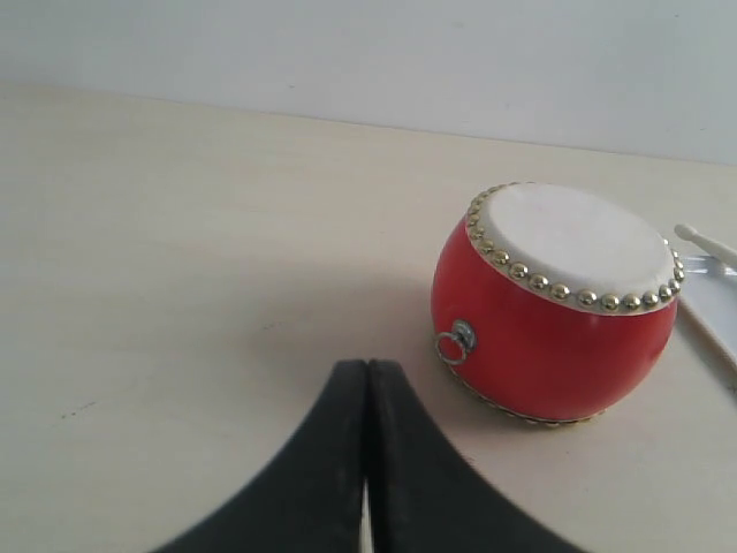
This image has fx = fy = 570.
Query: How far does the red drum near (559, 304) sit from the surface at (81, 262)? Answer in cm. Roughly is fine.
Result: 32 cm
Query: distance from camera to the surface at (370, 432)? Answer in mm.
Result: 97 mm
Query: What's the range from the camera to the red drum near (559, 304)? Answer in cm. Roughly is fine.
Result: 28 cm
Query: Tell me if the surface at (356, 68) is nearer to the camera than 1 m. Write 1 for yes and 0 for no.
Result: 1
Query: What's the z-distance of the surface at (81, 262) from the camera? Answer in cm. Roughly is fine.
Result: 41 cm
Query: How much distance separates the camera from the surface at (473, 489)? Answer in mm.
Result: 72 mm
